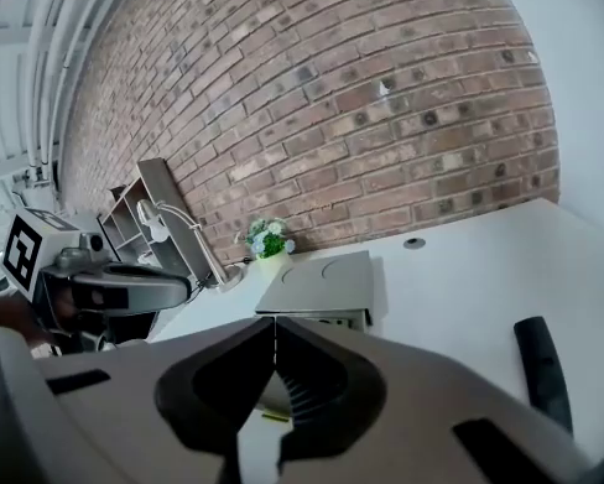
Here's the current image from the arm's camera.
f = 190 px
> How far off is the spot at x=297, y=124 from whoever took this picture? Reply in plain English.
The spot at x=297, y=124 has a depth from the camera of 47.7 cm.
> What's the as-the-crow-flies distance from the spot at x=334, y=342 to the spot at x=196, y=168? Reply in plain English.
The straight-line distance between the spot at x=334, y=342 and the spot at x=196, y=168 is 78.2 cm.
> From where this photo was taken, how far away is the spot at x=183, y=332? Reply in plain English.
The spot at x=183, y=332 lies at roughly 46.1 cm from the camera.
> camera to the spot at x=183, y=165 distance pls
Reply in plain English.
From the viewpoint of this photo, the spot at x=183, y=165 is 64.4 cm away.
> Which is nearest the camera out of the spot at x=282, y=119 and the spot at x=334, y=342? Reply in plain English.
Between the spot at x=282, y=119 and the spot at x=334, y=342, the one closer to the camera is the spot at x=334, y=342.
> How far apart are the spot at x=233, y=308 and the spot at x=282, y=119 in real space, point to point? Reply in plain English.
The 3D distance between the spot at x=233, y=308 and the spot at x=282, y=119 comes to 57.4 cm.
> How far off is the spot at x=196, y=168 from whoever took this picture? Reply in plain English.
Seen from the camera, the spot at x=196, y=168 lies at a depth of 63.7 cm.
